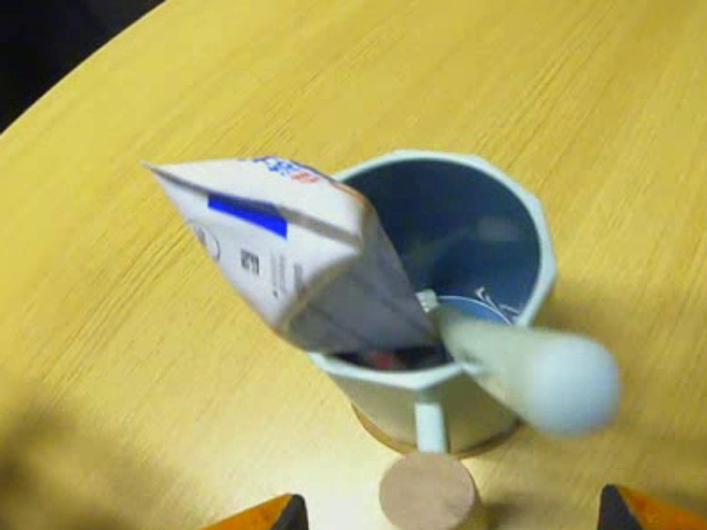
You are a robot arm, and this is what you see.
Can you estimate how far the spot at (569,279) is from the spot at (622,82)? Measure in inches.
6.2
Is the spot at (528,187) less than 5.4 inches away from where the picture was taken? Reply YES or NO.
NO
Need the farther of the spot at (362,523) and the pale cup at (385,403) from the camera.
spot at (362,523)
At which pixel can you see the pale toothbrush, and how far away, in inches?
(536,371), 2.4 inches
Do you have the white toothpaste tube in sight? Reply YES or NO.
YES
